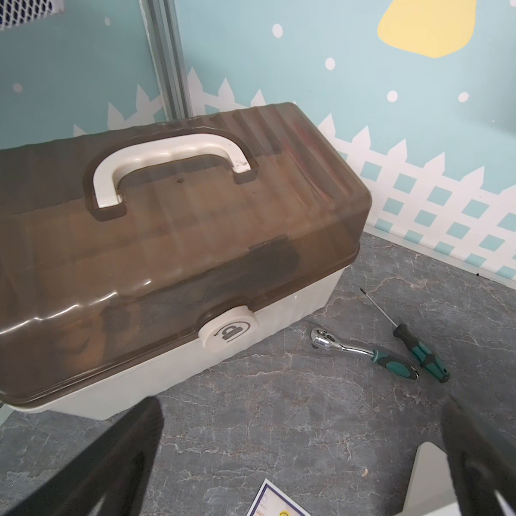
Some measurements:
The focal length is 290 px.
What's the remaining forward stroke to the screwdriver @ (x=431, y=362)? (in cm)
Answer:
22.0 cm.
The screwdriver @ (x=431, y=362) sideways from the fingers: how far? (in cm)
Answer:
Right: 17.8 cm.
